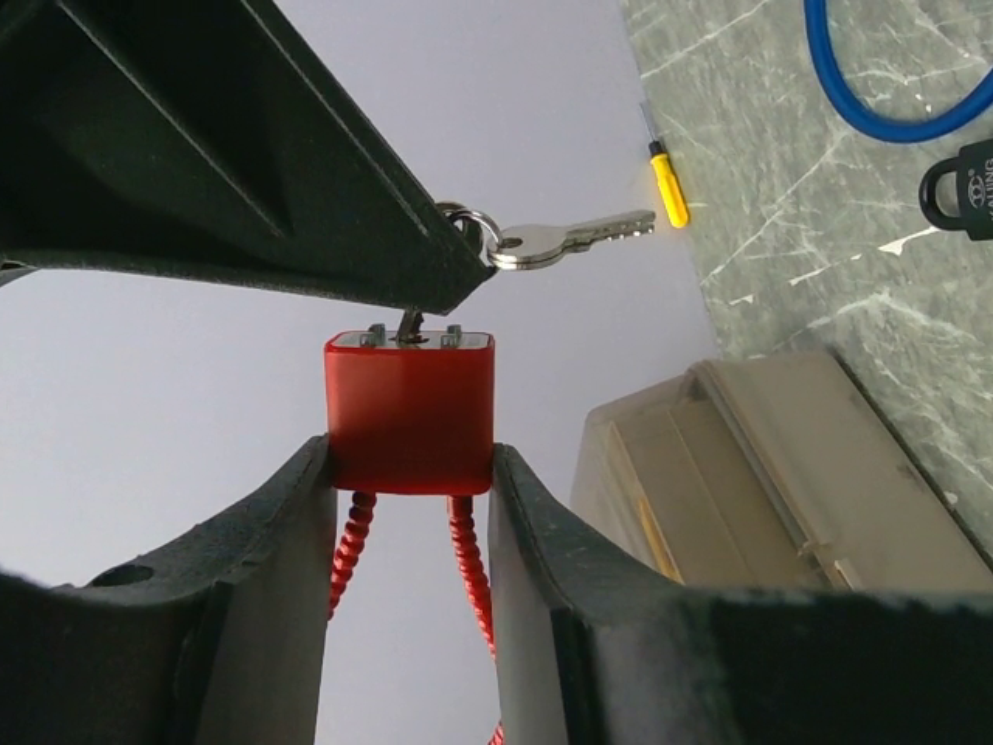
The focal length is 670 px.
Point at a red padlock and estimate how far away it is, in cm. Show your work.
Position in the image: (410, 379)
Opposite edges: (328, 405), (492, 405)
Apparent size = 492 - 328 = 164 px
Real size ~ 3.2 cm
Distance from the camera = focal length * real size / apparent size = 670 * 3.2 / 164 = 13.1 cm
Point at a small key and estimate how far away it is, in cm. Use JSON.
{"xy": [534, 247], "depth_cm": 12.6}
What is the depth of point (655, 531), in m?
0.48
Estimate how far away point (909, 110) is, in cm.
41.2
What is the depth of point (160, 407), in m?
0.65
